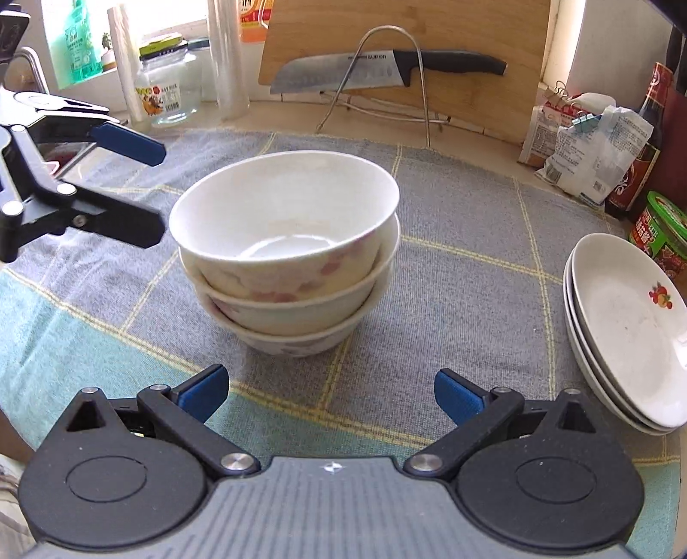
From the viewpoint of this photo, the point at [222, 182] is 16.9 centimeters away.
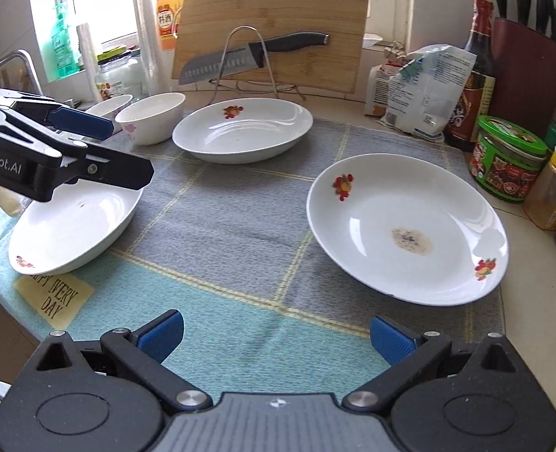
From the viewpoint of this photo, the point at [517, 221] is 26.1 centimeters away.
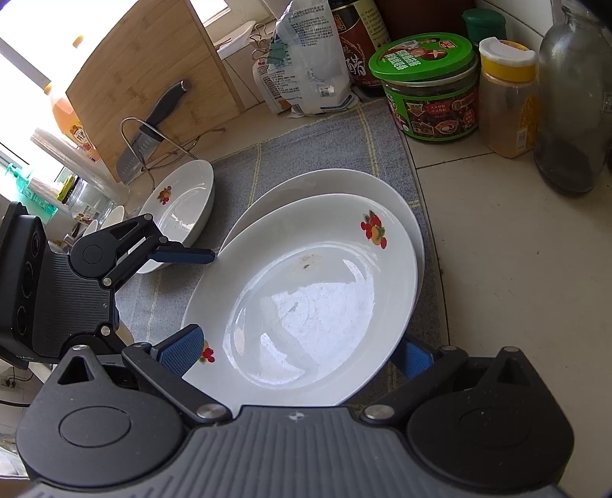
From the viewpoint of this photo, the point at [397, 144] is 25.7 centimeters away.
